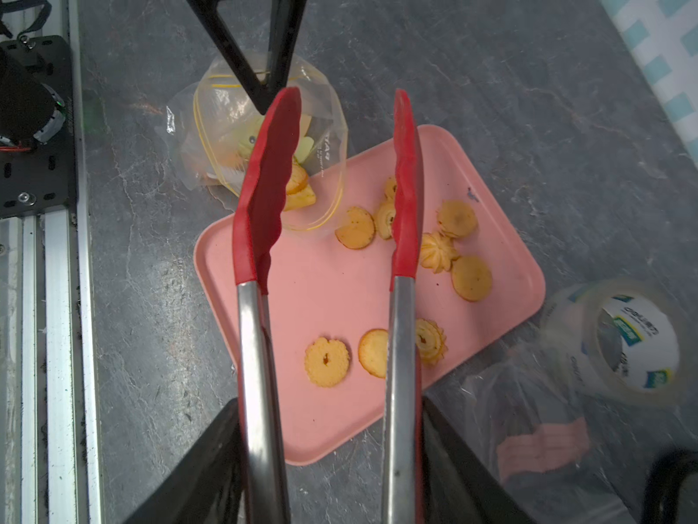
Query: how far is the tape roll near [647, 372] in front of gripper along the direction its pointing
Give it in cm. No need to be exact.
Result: 14
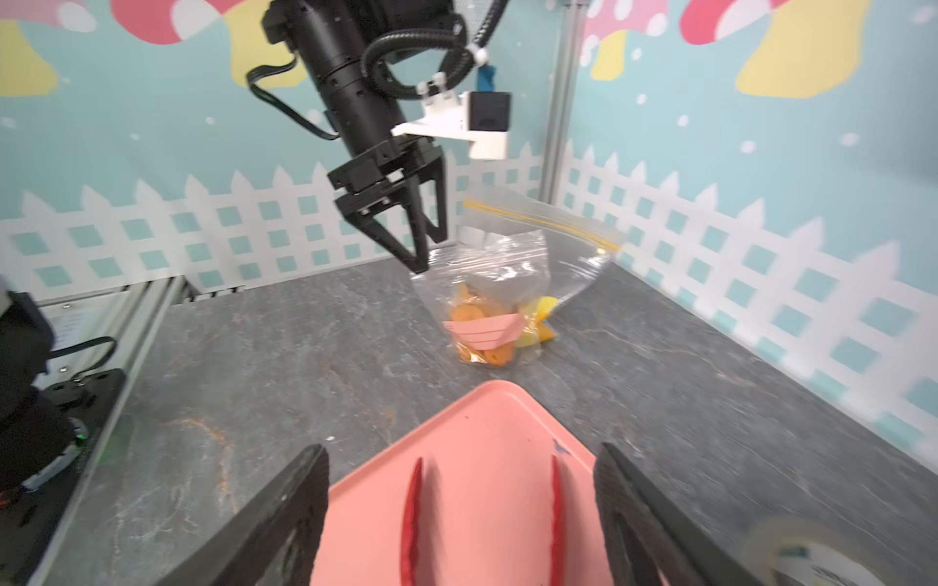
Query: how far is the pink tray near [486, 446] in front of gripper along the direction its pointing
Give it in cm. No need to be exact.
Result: 15
